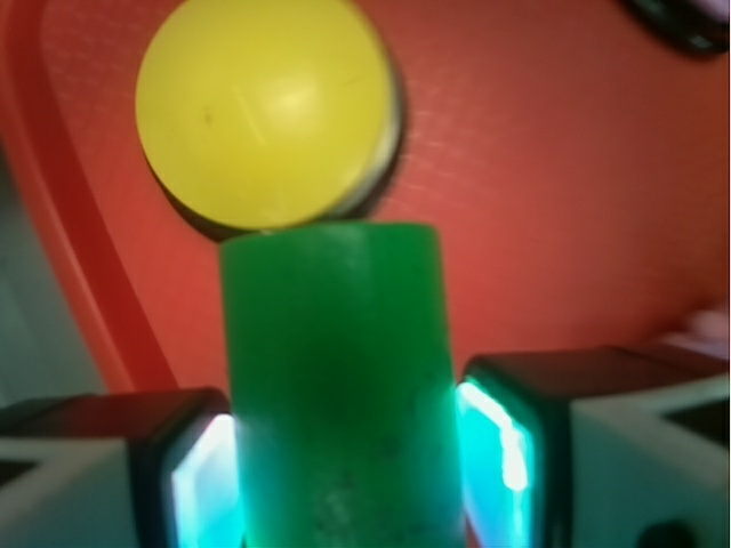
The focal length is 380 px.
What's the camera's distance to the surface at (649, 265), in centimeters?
The surface at (649, 265) sits about 14 centimeters away.
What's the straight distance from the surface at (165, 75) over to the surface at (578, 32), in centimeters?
Around 14 centimeters, point to point.
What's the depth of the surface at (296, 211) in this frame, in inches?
The camera is 4 inches from the surface at (296, 211).
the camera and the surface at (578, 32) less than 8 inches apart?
Yes.
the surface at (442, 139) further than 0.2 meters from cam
No.
